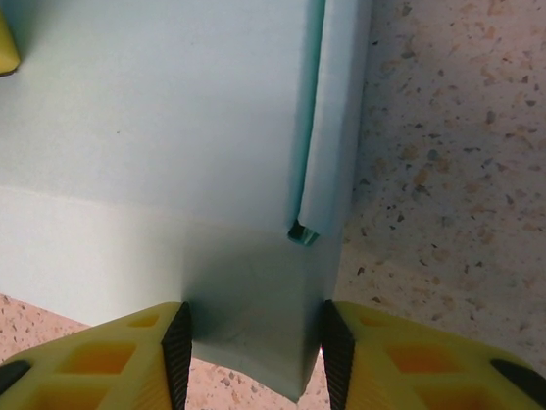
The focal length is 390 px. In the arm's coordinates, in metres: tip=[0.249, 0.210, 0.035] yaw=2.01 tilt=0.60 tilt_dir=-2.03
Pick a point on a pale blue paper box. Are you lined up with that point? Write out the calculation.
Pale blue paper box: at (152, 87)
Spot straight below the gripper: (257, 321)
Error right in the image ≈ -0.019 m
Error up in the image ≈ 0.056 m
Image right, in the arm's axes = (cos(yaw), sin(yaw)) = (cos(2.01), sin(2.01)) = (-0.425, 0.905)
Image up, in the arm's axes = (-sin(yaw), cos(yaw)) = (-0.905, -0.425)
Move = error right * image right + error up * image up = -0.019 * (-0.425, 0.905) + 0.056 * (-0.905, -0.425) = (-0.043, -0.041) m
Goal = tip + move = (0.249, 0.210) + (-0.043, -0.041) = (0.206, 0.169) m
Length of the move = sqrt((-0.043)^2 + (-0.041)^2) = 0.059 m
Lined up (within 0.02 m)? 0.059 >= 0.02, so no
